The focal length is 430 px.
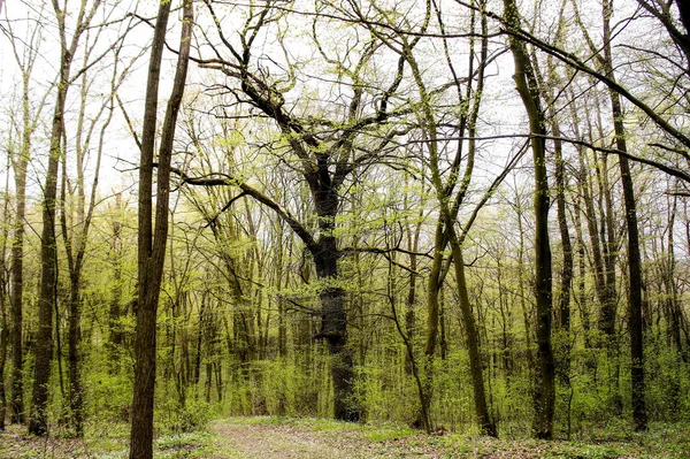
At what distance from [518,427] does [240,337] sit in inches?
443

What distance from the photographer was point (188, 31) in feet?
21.9

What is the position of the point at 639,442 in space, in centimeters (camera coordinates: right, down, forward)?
(597, 431, 865)

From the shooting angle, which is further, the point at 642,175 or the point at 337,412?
the point at 642,175

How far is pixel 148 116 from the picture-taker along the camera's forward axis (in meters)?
5.97

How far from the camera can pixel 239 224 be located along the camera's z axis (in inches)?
739

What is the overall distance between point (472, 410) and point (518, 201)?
6933mm

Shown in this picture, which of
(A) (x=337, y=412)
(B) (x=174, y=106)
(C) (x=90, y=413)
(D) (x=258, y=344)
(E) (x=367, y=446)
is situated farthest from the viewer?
(D) (x=258, y=344)

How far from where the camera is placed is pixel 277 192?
677 inches

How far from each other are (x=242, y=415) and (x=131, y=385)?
6.09 meters

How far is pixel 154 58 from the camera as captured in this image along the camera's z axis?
6082mm

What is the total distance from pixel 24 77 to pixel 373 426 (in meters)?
14.0

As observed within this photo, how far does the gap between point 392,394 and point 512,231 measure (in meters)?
9.36

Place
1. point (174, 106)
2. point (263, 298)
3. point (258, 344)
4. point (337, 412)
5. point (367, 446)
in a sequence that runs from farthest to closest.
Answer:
point (258, 344)
point (263, 298)
point (337, 412)
point (367, 446)
point (174, 106)

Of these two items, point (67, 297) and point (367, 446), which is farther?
point (67, 297)

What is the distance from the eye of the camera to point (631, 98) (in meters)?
3.83

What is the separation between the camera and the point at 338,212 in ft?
39.8

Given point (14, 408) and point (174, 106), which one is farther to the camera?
point (14, 408)

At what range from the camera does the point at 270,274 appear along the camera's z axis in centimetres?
2081

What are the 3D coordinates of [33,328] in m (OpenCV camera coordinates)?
(-11.96, 3.80, 16.42)

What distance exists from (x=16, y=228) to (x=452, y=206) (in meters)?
11.5

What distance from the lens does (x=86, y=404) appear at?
9617 mm

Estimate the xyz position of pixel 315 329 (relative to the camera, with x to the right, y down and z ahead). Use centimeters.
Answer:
(-125, 427, 1823)
